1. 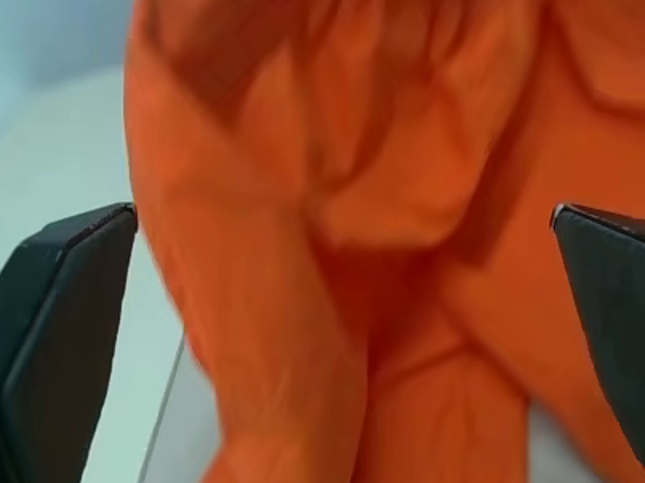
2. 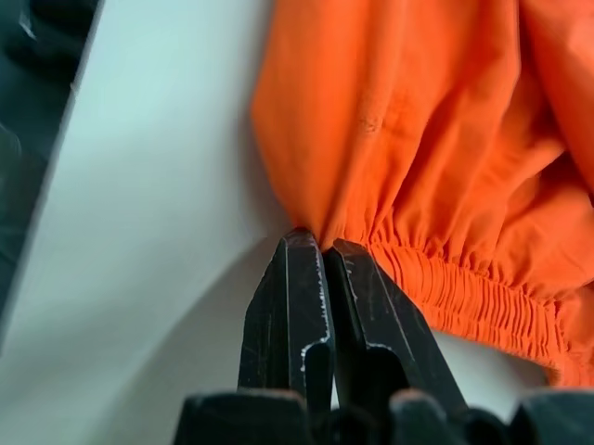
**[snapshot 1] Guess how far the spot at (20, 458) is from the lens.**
65 millimetres.

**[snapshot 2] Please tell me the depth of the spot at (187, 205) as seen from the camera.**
99 millimetres.

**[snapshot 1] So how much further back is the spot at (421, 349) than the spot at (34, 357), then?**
246 millimetres.

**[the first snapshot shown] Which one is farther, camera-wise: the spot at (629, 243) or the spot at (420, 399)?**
The spot at (420, 399).

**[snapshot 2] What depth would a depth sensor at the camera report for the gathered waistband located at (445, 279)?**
110 millimetres.

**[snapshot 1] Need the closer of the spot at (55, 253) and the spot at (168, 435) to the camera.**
The spot at (55, 253).

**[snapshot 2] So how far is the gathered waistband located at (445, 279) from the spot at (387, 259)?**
21 millimetres.

